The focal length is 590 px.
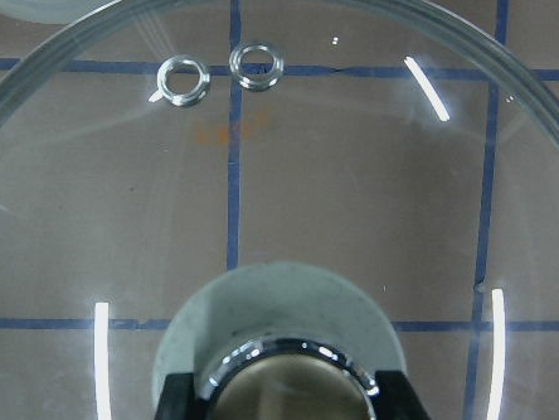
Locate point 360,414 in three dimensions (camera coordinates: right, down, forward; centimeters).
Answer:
(1.9, 4.7, 13.9)

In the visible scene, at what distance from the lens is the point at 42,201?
0.507 meters

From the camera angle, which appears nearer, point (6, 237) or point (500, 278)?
point (6, 237)

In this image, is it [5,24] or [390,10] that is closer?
[390,10]

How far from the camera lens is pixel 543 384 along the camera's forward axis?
59.1 cm

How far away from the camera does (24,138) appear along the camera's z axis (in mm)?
495

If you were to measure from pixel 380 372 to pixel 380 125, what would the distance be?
1.308ft

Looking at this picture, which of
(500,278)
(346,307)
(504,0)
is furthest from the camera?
(500,278)

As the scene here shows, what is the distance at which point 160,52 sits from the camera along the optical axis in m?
0.495

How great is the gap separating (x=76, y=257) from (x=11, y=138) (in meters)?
0.120

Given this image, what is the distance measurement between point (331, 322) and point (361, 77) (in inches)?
15.45

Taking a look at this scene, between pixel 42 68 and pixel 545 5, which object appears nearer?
pixel 42 68

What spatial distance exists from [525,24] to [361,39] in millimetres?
151

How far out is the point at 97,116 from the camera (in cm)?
50.1

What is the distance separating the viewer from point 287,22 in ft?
1.635

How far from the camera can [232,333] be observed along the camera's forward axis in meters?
0.157

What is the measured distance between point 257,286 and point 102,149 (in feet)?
1.262

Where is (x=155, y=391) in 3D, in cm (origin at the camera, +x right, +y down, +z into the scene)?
(-3.3, 4.9, 15.7)

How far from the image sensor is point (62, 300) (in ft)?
1.730

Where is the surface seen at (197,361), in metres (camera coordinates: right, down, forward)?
(-0.022, 0.040, 0.155)

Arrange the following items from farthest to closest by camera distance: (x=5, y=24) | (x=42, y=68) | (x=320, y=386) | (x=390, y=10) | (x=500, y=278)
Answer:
(x=500, y=278), (x=5, y=24), (x=390, y=10), (x=42, y=68), (x=320, y=386)

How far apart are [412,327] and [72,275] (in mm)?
322

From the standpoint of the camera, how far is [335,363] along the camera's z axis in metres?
0.142
